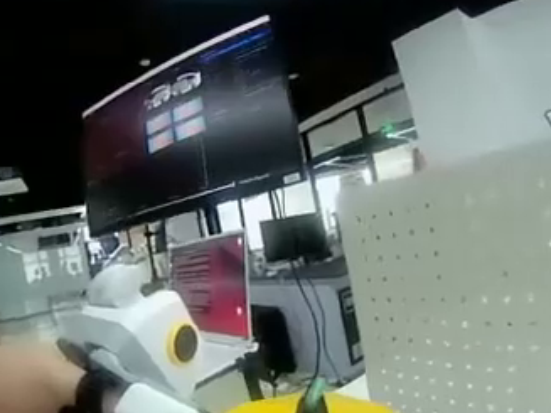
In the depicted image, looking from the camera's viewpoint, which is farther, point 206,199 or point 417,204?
point 206,199

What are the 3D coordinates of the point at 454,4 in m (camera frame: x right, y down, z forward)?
(1.379, -1.656, 2.266)

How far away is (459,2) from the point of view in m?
2.233

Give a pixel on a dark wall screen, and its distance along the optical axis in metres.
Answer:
(191, 123), 0.715 metres

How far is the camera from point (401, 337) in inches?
15.45

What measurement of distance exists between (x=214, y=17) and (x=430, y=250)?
2.637 m

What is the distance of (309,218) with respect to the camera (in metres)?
3.096

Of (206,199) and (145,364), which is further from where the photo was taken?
(206,199)

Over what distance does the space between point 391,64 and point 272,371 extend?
3.098 m

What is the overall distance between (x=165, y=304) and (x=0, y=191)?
5943 mm

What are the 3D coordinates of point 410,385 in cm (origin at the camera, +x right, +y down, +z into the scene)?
(16.7, 22.4, 38.5)

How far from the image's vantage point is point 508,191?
0.272 metres

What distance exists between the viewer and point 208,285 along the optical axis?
31.71 inches

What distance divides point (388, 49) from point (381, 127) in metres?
1.127

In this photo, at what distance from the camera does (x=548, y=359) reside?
23.9cm

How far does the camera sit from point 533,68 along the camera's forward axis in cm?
201.7

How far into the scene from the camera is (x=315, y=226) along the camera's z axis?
3.086 metres

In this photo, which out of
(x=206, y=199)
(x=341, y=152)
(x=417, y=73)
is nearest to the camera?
(x=206, y=199)
